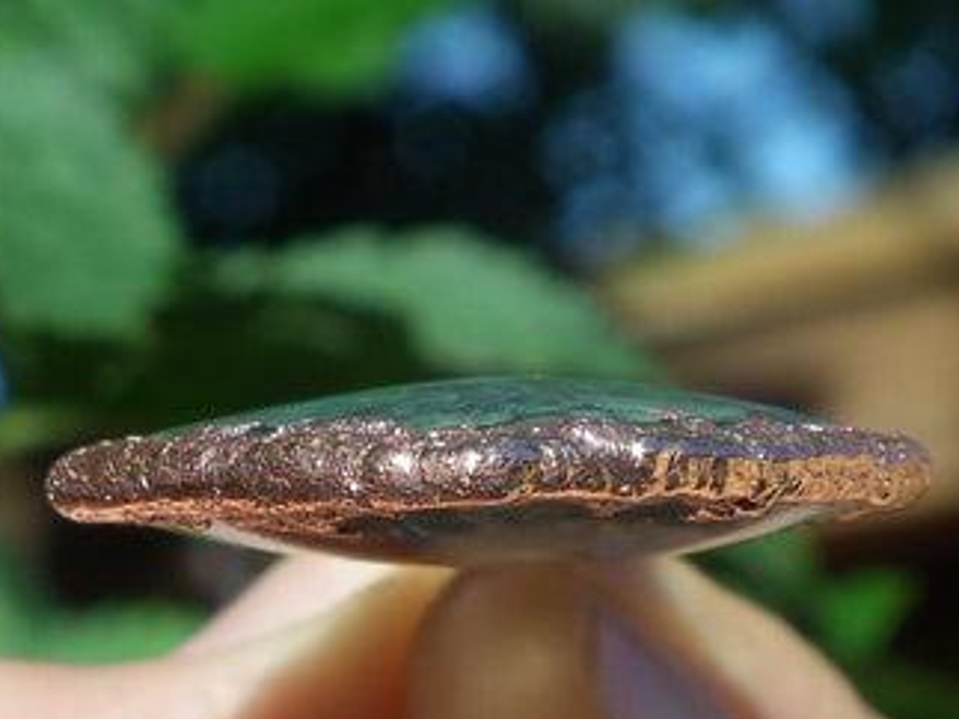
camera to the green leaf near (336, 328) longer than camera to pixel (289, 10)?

no

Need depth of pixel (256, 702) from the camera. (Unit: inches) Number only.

8.2

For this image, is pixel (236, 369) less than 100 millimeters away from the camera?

no

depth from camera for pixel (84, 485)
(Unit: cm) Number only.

16.0

